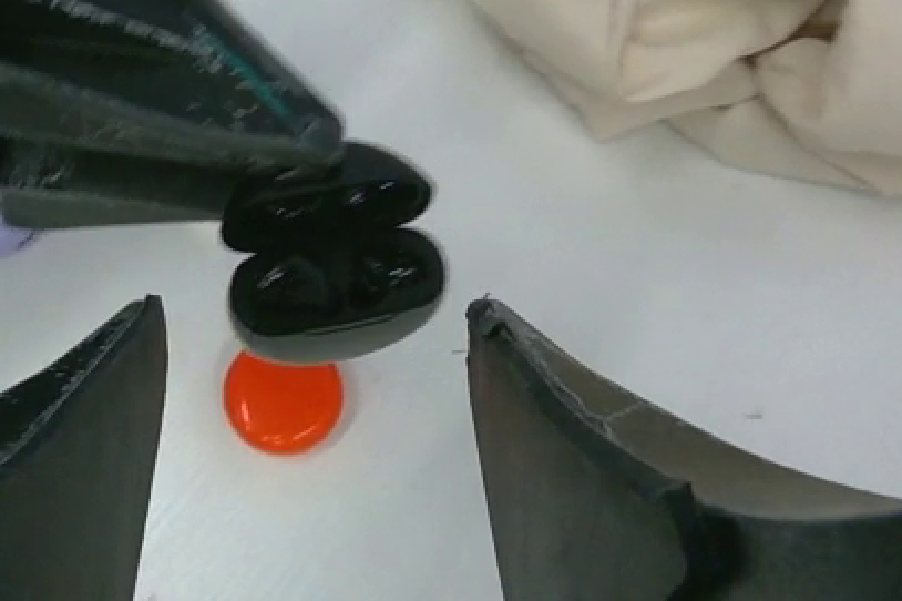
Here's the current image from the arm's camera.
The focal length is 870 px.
1. Does the red disc appear somewhere other than left of the photo's centre?
No
2. With y measured downward from the top of the image, whose center has the lower y number, the red disc or the black earbud at pixel (335, 282)?
The black earbud
